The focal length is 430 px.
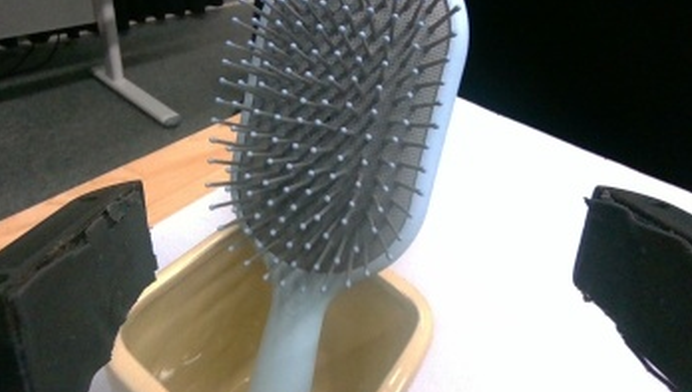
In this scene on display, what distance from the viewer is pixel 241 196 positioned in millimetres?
144

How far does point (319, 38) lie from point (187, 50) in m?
2.07

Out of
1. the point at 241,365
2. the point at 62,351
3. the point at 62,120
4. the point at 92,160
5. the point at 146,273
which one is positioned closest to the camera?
the point at 62,351

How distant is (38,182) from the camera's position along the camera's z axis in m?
1.18

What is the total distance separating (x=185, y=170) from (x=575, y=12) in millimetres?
655

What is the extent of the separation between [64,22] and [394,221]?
1.69 meters

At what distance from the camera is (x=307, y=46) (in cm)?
12.9

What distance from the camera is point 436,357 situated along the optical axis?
263mm

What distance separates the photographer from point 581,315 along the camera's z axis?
1.017 feet

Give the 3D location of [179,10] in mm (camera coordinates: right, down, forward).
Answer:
(-878, -977, 2197)

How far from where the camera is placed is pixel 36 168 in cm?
121.9

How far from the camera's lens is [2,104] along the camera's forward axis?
1.41m

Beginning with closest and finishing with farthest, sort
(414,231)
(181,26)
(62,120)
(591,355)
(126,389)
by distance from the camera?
1. (126,389)
2. (414,231)
3. (591,355)
4. (62,120)
5. (181,26)

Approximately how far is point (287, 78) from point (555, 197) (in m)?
0.36

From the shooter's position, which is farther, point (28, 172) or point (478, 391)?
point (28, 172)

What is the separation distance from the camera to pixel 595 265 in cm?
8.5

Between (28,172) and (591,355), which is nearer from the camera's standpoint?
(591,355)

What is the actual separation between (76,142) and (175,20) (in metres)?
1.15

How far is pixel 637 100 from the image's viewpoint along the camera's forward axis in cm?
69.2

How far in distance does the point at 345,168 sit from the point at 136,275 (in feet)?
0.22

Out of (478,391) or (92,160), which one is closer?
(478,391)

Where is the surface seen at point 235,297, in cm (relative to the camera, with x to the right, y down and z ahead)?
(-4.6, 4.2, 18.0)

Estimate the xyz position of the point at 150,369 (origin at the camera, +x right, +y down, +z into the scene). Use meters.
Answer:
(-0.069, 0.061, 0.150)
